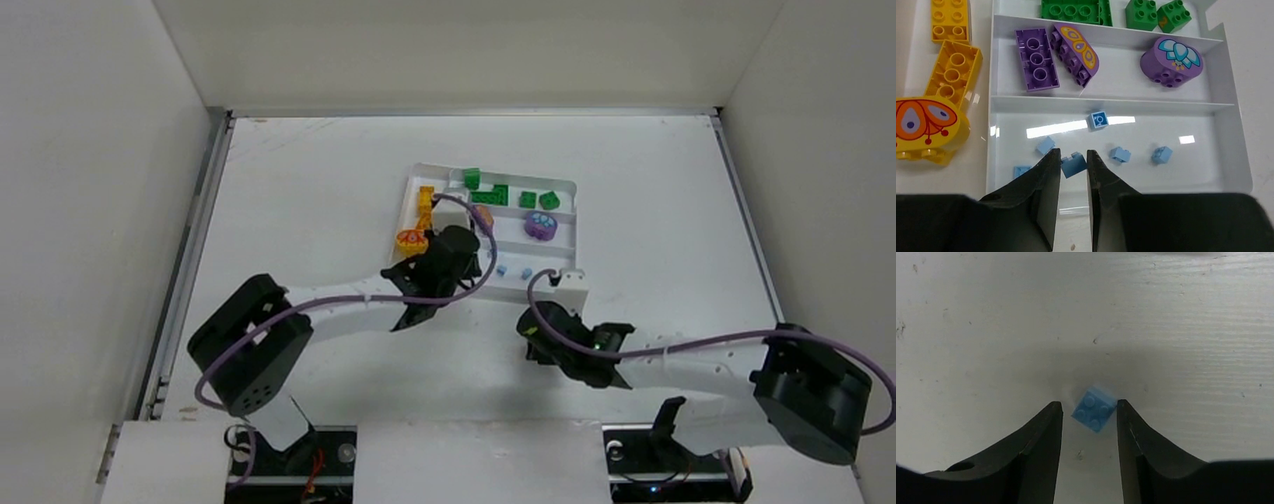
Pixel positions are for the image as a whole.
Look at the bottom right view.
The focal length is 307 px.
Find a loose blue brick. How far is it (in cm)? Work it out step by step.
Pixel: (1095, 408)
Endpoints: (1085, 425), (1105, 393)
Span in the image = √((1105 - 1085)² + (425 - 393)²) = 38 px
True span ≈ 1.8 cm
Depth = focal length × true span / span in the image = 307 × 1.8 / 38 = 14.5 cm
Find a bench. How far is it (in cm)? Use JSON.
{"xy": [966, 334], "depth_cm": 16.2}
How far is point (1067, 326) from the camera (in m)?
0.152
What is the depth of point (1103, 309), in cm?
14.7
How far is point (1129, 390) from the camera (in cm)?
15.1
